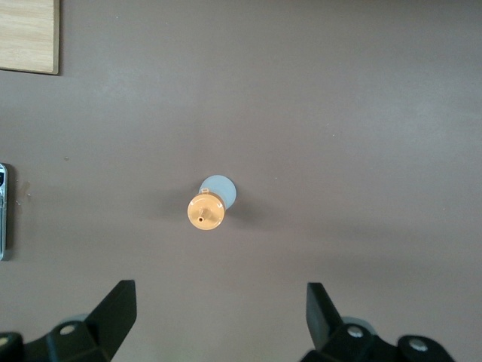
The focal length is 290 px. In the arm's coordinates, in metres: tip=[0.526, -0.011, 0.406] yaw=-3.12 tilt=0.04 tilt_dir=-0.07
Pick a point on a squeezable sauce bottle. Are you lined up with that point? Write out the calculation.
Squeezable sauce bottle: at (211, 204)
Going straight down, the gripper lands at: (242, 189)
Error right in the image ≈ -0.041 m
Error up in the image ≈ 0.000 m
Image right, in the arm's axes = (cos(yaw), sin(yaw)) = (cos(-3.12), sin(-3.12)) = (-1.000, -0.022)
Image up, in the arm's axes = (-sin(yaw), cos(yaw)) = (0.022, -1.000)
Move = error right × image right + error up × image up = -0.041 × (-1.000, -0.022) + 0.000 × (0.022, -1.000) = (0.041, 0.001) m
Goal = tip + move = (0.526, -0.011) + (0.041, 0.001) = (0.567, -0.010) m
Length of the move = √(0.041² + 0.001²) = 0.041 m
Lined up (within 0.02 m)? 0.041 ≥ 0.02, so no
